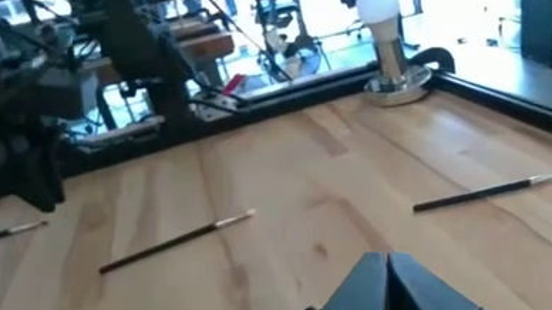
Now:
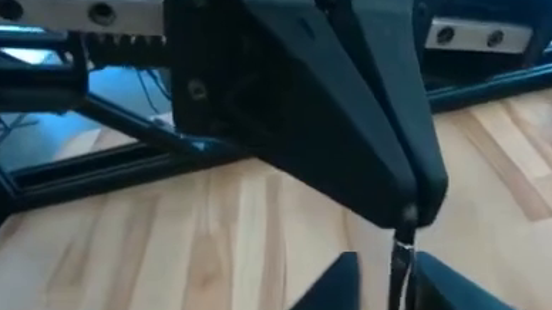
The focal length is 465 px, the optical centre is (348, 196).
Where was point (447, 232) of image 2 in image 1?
[277, 170]
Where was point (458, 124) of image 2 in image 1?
[295, 120]
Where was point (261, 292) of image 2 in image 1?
[137, 222]
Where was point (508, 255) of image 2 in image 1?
[316, 173]
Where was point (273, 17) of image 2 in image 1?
moved
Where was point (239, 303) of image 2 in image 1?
[120, 230]
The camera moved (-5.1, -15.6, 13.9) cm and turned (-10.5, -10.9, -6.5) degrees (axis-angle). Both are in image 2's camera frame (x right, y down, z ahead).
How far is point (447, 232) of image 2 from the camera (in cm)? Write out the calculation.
In image 1: (277, 170)
Lens distortion: small
With the camera's turn undone = (277, 170) rotated by (10.5, 10.9, 6.5) degrees = (374, 80)
Disparity in y = 80 - 232 = -152 px
Pixels from centre = 80 - 196 = -116 px
Depth = (focal length · move down - pixels from centre · move ahead) / disparity = (465 · (-15.6) - (-116) · 13.9) / (-152) = (-7254 - (-1612.4)) / (-152) = -5641.6 / (-152) = 37.1 cm
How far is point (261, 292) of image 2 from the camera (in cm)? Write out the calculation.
In image 1: (137, 222)
Lens distortion: small
With the camera's turn undone = (137, 222) rotated by (10.5, 10.9, 6.5) degrees = (238, 119)
Disparity in y = 119 - 292 = -173 px
Pixels from centre = 119 - 196 = -77 px
Depth = (focal length · move down - pixels from centre · move ahead) / disparity = (465 · (-15.6) - (-77) · 13.9) / (-173) = (-7254 - (-1070.3)) / (-173) = -6183.7 / (-173) = 35.7 cm
